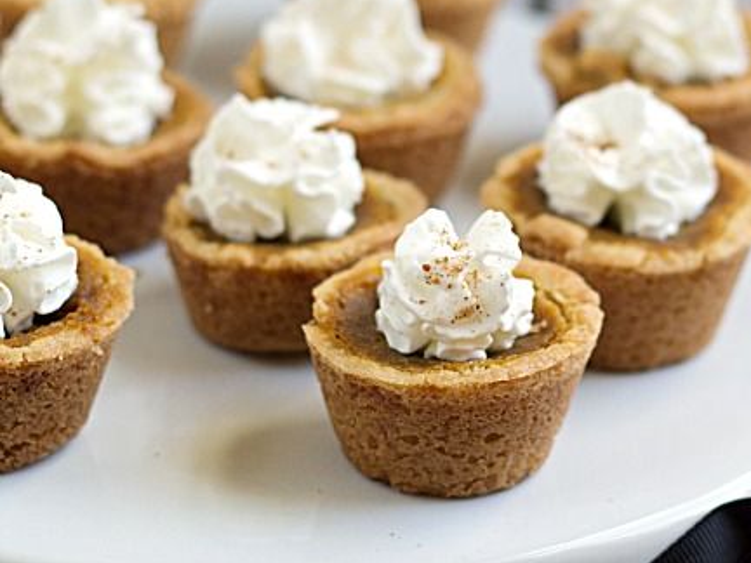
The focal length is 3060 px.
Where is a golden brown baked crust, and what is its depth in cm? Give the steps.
Location: (451, 397)
Edges: (325, 397), (579, 376)
Size in pixels = √((579 − 325)² + (397 − 376)²) = 255 px
Actual size ≈ 4.6 cm
Depth = focal length × actual size / size in pixels = 3060 × 4.6 / 255 = 55.2 cm
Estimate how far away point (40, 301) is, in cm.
54.8
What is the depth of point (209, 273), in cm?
58.1
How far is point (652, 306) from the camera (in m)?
0.585
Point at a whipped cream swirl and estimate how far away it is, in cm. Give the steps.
Location: (275, 172)
Edges: (190, 164), (364, 183)
Size in pixels = √((364 − 190)² + (183 − 164)²) = 175 px
Actual size ≈ 3.3 cm
Depth = focal length × actual size / size in pixels = 3060 × 3.3 / 175 = 57.7 cm
